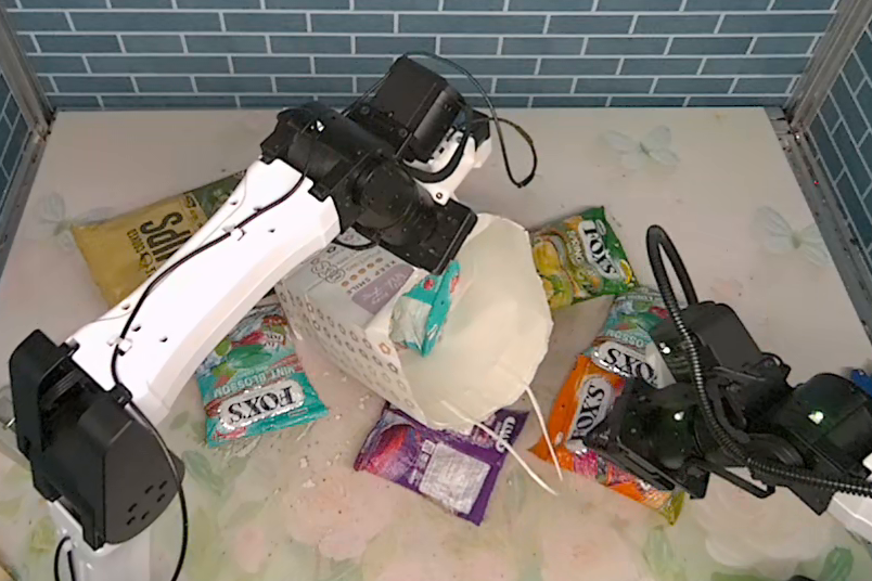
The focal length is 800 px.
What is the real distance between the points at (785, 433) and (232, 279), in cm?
38.1
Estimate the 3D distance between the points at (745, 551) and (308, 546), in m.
0.46
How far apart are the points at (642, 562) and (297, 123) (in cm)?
60.9
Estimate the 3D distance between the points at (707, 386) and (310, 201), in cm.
32.4
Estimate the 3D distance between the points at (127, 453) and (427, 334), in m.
0.52
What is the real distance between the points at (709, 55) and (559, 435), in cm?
63.2
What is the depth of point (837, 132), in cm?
119.8
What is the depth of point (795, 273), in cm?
106.5
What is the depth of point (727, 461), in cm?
62.2
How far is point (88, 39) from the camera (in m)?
1.18
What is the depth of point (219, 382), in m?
0.91
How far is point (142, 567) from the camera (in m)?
0.60
